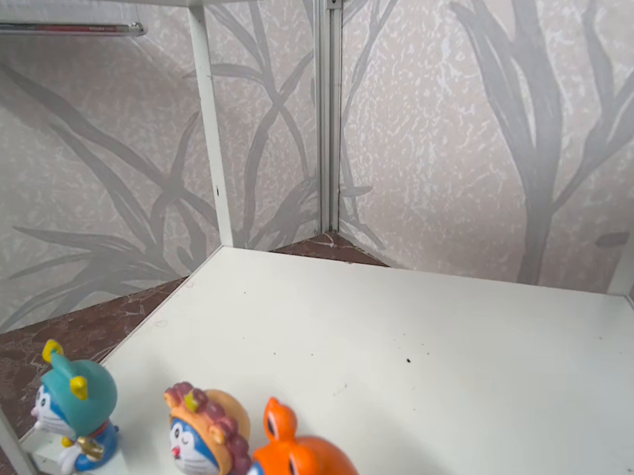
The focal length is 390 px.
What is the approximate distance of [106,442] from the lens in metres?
0.150

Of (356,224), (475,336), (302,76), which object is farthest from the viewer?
(356,224)

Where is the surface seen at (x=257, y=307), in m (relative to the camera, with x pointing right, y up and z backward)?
(-0.040, -0.044, -0.249)

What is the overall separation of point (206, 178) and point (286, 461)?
2.039ft

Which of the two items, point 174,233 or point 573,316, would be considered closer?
point 573,316

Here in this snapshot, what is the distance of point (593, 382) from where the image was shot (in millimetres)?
192

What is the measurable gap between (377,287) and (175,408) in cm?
17.1

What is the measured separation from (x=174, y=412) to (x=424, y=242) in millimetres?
540

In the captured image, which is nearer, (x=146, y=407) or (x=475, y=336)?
(x=146, y=407)

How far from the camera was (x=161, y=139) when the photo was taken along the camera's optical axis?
59.8 centimetres

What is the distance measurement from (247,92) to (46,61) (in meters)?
0.276

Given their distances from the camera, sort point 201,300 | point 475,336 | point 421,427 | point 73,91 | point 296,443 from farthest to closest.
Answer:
point 73,91 > point 201,300 > point 475,336 > point 421,427 > point 296,443

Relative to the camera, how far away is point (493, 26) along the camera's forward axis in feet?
1.529

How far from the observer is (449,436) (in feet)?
0.537

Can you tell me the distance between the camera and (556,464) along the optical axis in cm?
15.2

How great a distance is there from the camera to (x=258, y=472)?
78 millimetres

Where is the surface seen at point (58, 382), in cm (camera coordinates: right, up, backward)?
(-9.8, -5.1, -13.6)

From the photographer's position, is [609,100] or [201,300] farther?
[609,100]

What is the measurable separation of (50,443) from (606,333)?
29.3cm

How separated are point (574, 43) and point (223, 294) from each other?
401 mm

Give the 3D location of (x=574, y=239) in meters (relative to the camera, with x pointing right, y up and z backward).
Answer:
(0.276, -0.005, -0.436)

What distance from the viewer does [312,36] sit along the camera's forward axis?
680 millimetres

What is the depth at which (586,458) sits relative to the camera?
155 millimetres
